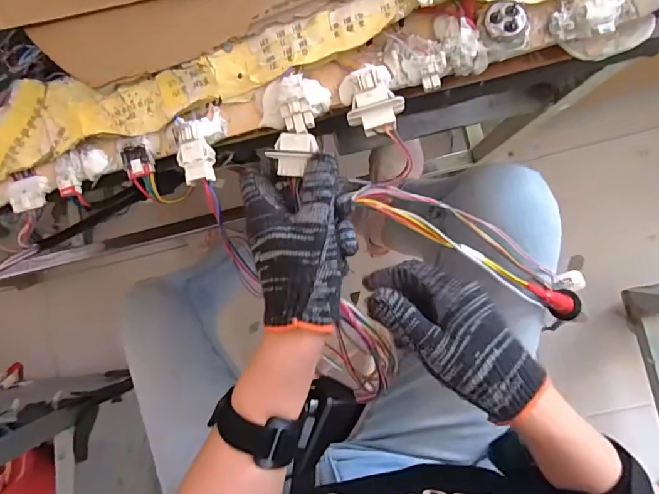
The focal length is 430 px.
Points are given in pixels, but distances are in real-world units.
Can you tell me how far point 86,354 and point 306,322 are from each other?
109.4cm

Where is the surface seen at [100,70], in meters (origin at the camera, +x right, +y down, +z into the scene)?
(-0.186, -0.143, 0.332)

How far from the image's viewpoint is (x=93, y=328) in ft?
3.824

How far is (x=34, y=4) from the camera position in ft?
1.113

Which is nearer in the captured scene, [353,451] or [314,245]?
[314,245]

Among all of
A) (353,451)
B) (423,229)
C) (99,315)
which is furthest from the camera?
(99,315)

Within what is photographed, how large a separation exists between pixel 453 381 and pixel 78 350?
113.3 cm

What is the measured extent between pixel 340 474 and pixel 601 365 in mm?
894

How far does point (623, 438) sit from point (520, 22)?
111.0 cm

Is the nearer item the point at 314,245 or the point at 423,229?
the point at 314,245

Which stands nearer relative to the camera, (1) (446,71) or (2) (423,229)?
(1) (446,71)

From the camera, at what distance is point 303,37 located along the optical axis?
319 mm

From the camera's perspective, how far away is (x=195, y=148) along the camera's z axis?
31.8 cm

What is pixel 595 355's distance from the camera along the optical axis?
3.589ft

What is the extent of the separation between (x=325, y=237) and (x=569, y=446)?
0.687ft

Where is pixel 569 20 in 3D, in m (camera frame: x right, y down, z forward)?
(0.170, -0.162, 0.300)

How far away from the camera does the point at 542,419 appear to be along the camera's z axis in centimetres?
30.8

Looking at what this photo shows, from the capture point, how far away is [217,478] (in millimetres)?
312

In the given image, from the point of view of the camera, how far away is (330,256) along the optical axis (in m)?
0.298

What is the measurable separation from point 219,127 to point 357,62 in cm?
11.8

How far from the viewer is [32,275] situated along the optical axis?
1.156 metres

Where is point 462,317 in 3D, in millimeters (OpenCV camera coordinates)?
(94, 48, 319)

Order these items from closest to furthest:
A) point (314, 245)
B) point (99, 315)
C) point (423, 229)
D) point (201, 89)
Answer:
point (314, 245), point (201, 89), point (423, 229), point (99, 315)
